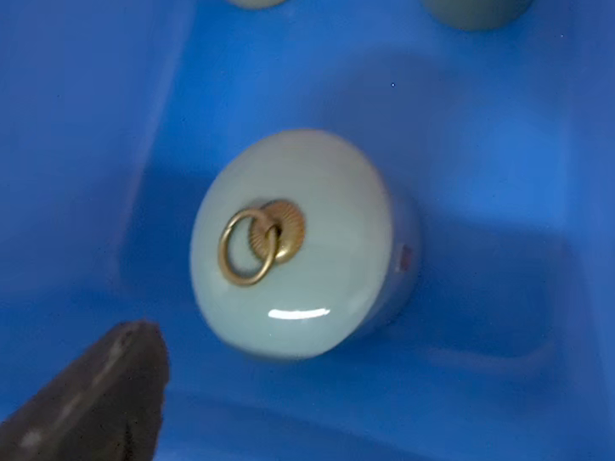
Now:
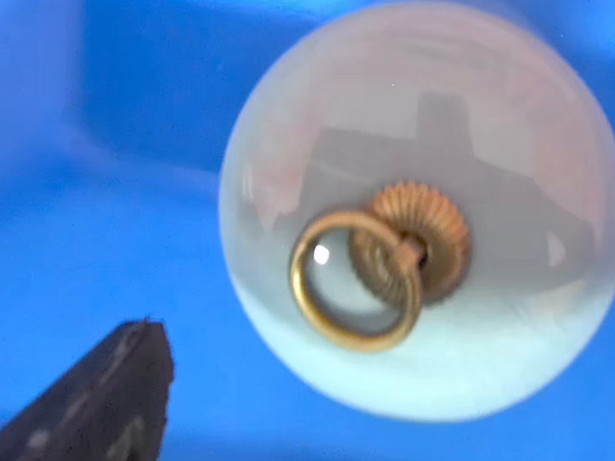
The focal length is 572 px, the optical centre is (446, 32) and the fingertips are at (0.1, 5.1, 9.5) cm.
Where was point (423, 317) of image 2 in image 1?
[278, 274]
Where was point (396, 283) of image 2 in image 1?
[265, 249]
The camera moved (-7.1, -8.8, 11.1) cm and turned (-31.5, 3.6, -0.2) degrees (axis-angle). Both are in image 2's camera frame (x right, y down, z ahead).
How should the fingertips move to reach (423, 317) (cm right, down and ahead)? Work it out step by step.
Match in image 1: (278, 274)
Lens distortion: small
With the camera's turn undone = (278, 274) rotated by (31.5, -3.6, 0.2) degrees = (250, -54)
Shift in y = -54 - 317 = -371 px
Pixels from centre = -54 - 32 = -86 px
Depth = (focal length × move down - pixels from centre × move ahead) / shift = (572 × (-8.8) - (-86) × 11.1) / (-371) = (-5033.6 - (-954.6)) / (-371) = -4079 / (-371) = 11.0 cm
Right of the camera ≈ -0.4 cm
Down from the camera ≈ 5.1 cm
From the fingertips = (right, down, depth) - fingertips = (-0.4, 5.1, 11.0) - (0.1, 5.1, 9.5) = (-0.5, 0.0, 1.5) cm
Between the fingers? maybe
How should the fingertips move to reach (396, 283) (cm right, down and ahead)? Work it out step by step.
Match in image 1: (265, 249)
Lens distortion: small
With the camera's turn undone = (265, 249) rotated by (31.5, -3.6, 0.2) degrees = (234, -76)
Shift in y = -76 - 283 = -359 px
Pixels from centre = -76 - 32 = -108 px
Depth = (focal length × move down - pixels from centre × move ahead) / shift = (572 × (-8.8) - (-108) × 11.1) / (-359) = (-5033.6 - (-1198.8)) / (-359) = -3834.8 / (-359) = 10.7 cm
Right of the camera ≈ -0.9 cm
Down from the camera ≈ 4.4 cm
From the fingertips = (right, down, depth) - fingertips = (-0.9, 4.4, 10.7) - (0.1, 5.1, 9.5) = (-1.0, -0.7, 1.2) cm
Between the fingers? maybe
